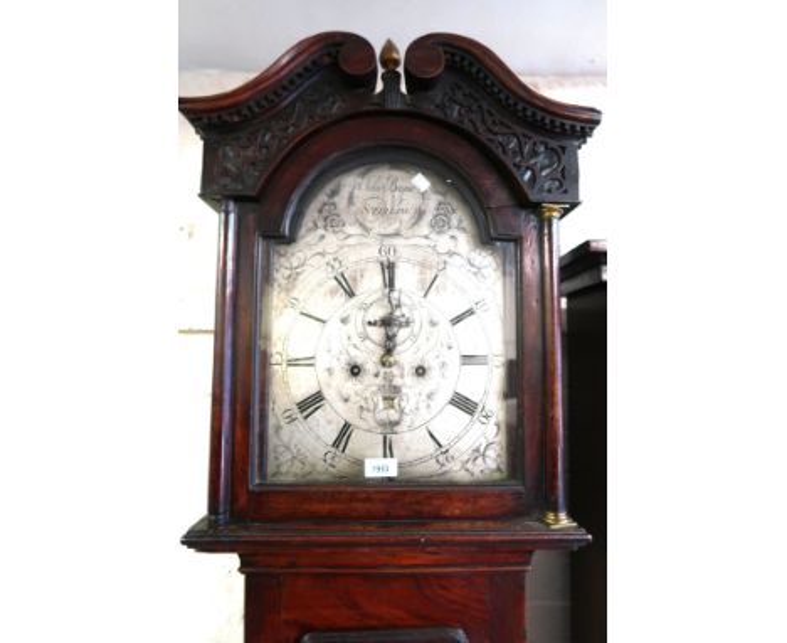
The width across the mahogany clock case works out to 42.4 centimeters.
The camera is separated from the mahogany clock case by 69.7 centimeters.
